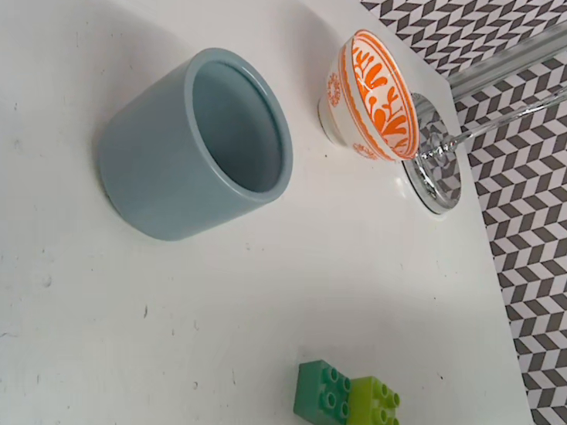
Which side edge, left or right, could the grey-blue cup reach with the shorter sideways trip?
left
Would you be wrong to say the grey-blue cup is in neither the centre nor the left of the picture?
yes
